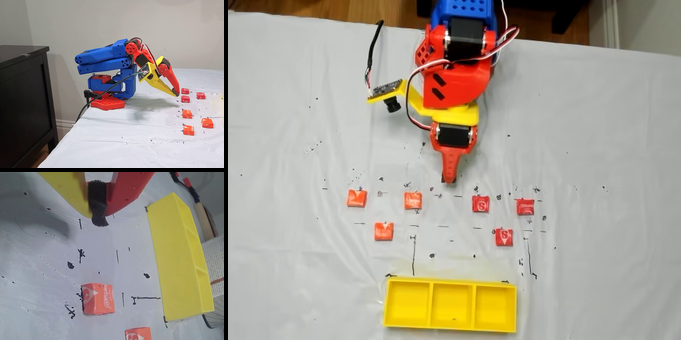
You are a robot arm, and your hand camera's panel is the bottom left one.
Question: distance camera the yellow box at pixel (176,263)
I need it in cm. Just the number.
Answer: 25.7

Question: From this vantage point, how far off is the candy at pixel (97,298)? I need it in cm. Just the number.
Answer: 13.1

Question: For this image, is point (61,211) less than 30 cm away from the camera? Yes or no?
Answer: Yes.

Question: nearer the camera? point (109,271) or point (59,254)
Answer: point (59,254)

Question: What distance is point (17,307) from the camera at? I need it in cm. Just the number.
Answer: 9.4

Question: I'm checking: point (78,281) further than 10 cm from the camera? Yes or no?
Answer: Yes.

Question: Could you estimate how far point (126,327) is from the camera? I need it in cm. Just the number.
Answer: 17.3

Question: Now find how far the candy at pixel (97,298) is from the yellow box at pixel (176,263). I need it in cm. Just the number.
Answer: 24.3

